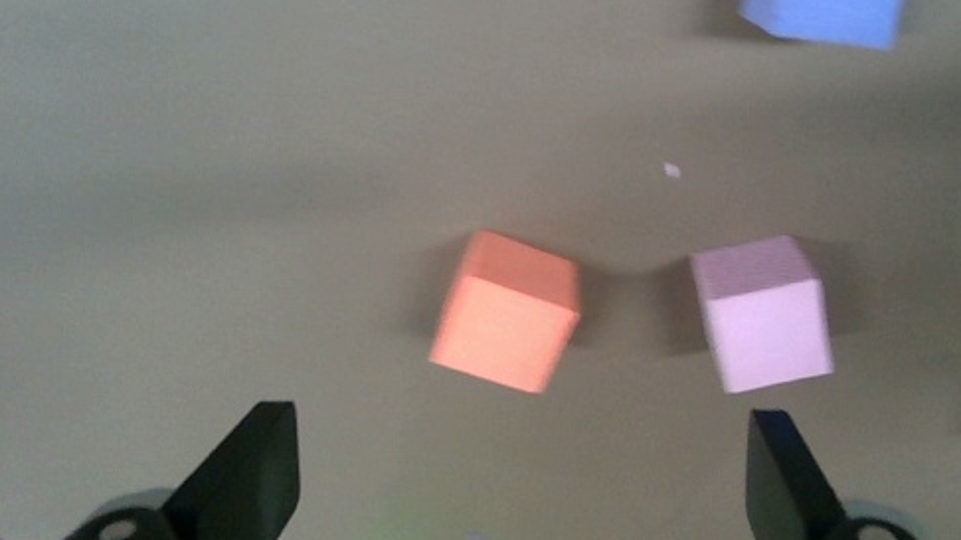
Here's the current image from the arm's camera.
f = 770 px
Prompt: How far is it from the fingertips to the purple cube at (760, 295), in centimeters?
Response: 28.0 cm.

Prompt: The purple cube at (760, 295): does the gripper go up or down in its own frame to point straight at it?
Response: Down.

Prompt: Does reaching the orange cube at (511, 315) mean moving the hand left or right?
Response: Left.

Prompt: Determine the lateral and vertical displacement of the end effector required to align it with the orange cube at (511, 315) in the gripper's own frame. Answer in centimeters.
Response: 2.3 cm to the left / 4.6 cm down.

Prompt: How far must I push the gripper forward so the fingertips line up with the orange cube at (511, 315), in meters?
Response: 0.249 m.

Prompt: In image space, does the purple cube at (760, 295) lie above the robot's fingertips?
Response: Yes.

